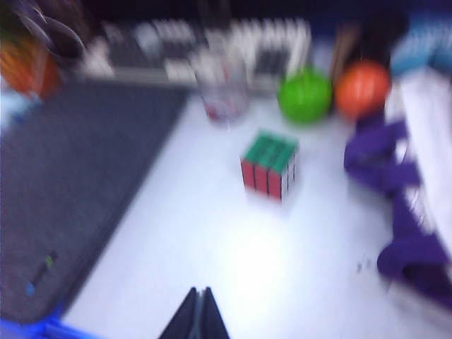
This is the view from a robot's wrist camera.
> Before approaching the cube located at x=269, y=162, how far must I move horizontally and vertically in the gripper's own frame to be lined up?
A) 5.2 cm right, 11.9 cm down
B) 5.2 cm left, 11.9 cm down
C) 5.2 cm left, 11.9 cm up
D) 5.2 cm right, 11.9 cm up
A
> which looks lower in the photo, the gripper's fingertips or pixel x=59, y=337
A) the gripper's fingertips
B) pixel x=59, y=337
B
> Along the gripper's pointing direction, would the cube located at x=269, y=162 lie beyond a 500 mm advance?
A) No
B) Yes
A
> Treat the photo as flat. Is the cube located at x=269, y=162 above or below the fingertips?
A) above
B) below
A
